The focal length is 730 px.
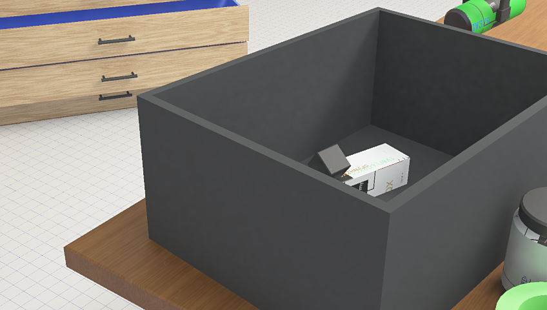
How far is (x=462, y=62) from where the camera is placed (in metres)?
0.899

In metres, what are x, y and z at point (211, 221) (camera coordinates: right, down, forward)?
(-0.059, 0.063, 0.699)

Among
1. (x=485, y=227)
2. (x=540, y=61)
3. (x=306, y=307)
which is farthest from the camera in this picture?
(x=540, y=61)

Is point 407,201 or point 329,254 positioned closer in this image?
point 407,201

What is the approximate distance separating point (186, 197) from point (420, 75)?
0.390 meters

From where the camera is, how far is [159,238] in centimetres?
77.9

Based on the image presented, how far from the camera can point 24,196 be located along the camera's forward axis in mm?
2071

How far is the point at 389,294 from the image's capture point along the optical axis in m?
0.582

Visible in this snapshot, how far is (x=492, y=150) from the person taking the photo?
25.20 inches

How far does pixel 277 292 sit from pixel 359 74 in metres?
0.401

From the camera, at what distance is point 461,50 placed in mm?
895

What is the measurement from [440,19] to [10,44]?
1320 mm

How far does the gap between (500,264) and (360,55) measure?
0.339 metres

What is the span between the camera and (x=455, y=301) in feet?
2.298

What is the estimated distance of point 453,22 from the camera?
108.1cm

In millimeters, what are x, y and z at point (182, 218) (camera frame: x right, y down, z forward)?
(-92, 64, 734)

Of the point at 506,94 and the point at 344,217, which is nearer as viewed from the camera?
the point at 344,217

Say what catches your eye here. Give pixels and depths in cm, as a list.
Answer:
- can (480,15): 107.1 cm
- cube (330,162): 79.8 cm
